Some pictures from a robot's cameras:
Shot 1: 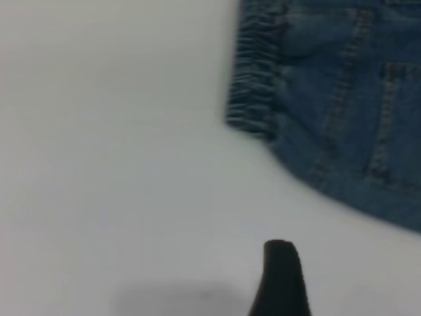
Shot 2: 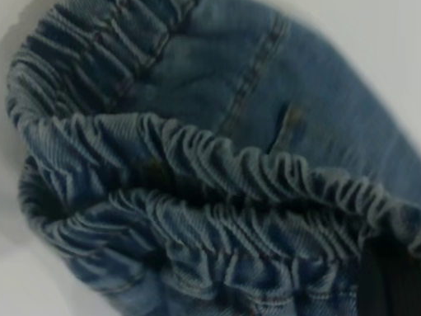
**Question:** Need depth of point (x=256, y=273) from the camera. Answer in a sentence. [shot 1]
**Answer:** The depth of point (x=256, y=273) is 40.0 cm.

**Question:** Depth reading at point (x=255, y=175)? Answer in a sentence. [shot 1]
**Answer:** The distance between the lens and point (x=255, y=175) is 42.0 cm.

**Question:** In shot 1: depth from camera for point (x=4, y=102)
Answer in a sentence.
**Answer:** The distance between the lens and point (x=4, y=102) is 40.8 cm.

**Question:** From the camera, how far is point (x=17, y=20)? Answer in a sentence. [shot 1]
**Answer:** Seen from the camera, point (x=17, y=20) lies at a depth of 42.4 cm.

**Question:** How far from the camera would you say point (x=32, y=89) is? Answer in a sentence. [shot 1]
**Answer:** In camera coordinates, point (x=32, y=89) has a depth of 41.2 cm.

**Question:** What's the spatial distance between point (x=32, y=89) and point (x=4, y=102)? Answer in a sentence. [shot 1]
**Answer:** As the crow flies, point (x=32, y=89) to point (x=4, y=102) is 2.4 cm.

